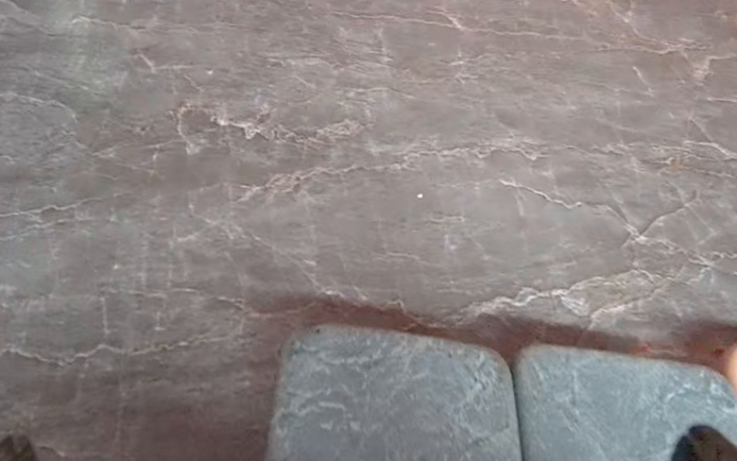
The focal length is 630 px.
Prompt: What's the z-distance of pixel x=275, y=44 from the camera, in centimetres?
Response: 31 cm.

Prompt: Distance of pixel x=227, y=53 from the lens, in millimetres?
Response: 303 mm.

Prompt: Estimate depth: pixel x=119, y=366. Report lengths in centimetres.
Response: 21 cm.

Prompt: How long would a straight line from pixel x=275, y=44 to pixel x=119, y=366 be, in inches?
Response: 7 in.

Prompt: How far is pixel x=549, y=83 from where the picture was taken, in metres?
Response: 0.32 m.

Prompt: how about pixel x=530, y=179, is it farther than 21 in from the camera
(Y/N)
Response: N.

